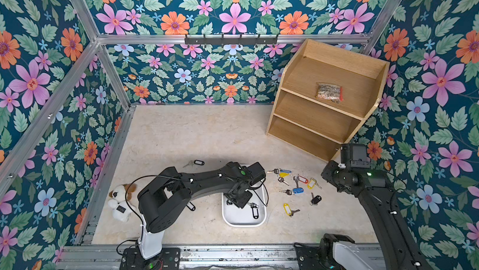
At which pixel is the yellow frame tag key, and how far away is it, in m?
(290, 212), 0.850 m
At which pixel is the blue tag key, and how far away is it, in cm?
(299, 190), 91.1 cm
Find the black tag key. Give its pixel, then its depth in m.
(198, 162), 0.994 m
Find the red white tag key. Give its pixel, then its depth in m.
(297, 178), 0.944 m
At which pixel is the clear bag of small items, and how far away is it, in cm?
(335, 93), 78.7 cm
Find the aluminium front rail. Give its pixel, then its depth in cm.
(66, 260), 76.6 cm
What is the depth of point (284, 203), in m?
0.883
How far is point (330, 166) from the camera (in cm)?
71.7
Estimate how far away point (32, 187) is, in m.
0.661
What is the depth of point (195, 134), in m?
1.102
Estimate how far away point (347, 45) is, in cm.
99.1
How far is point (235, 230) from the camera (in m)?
0.816
